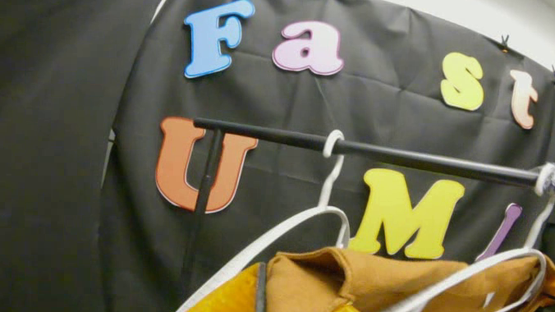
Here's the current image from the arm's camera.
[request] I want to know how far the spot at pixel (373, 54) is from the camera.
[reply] approximately 73.2 cm
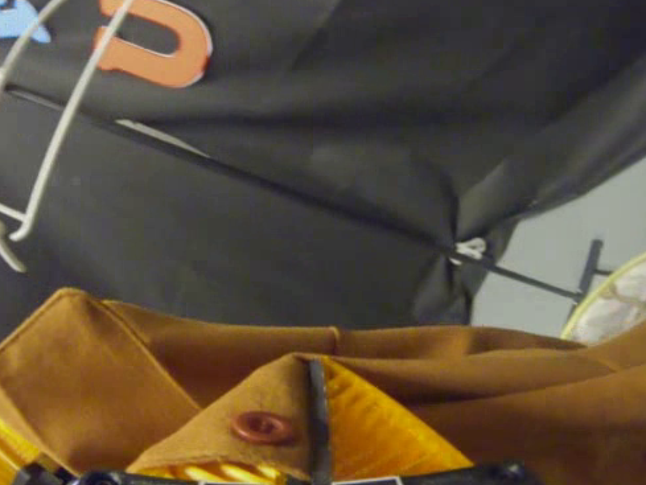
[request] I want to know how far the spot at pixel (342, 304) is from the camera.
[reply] approximately 131.6 cm
